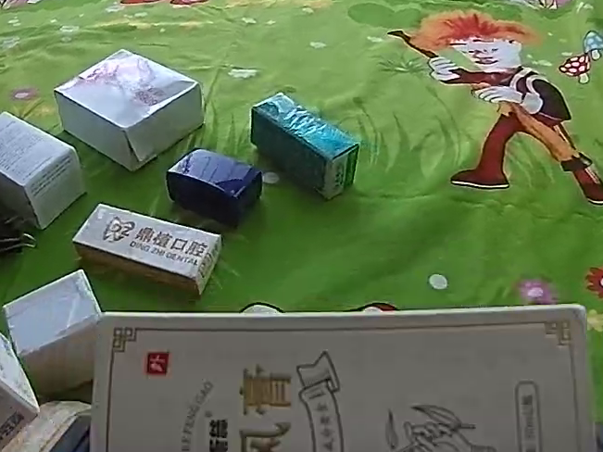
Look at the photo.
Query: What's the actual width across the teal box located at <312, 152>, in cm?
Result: roughly 4.1 cm
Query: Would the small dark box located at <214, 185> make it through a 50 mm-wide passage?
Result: yes
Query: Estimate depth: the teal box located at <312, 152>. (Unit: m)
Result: roughly 0.323 m
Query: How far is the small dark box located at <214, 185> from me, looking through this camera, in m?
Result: roughly 0.306 m
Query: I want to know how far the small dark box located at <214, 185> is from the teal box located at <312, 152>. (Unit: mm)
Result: roughly 59 mm
